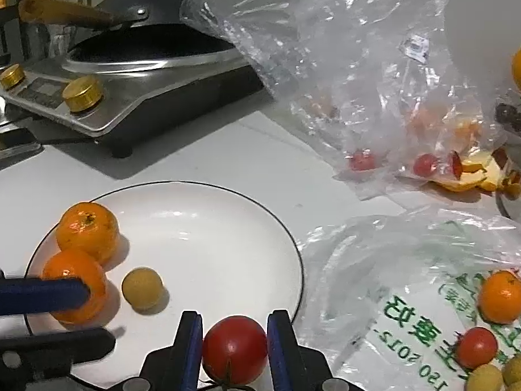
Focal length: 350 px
On the horizontal interval spanning the centers of the yellow-brown round fruit @ [142, 286] and the tomato @ [476, 348], which end, left or right, is the tomato @ [476, 348] at?
right
Dragging the yellow-brown round fruit @ [142, 286] to the right in the image: away from the centre or toward the centre?
toward the centre
Turn the picture a quarter turn clockwise: would the orange @ [88, 227] be above or below the tomato @ [476, 348]?
above
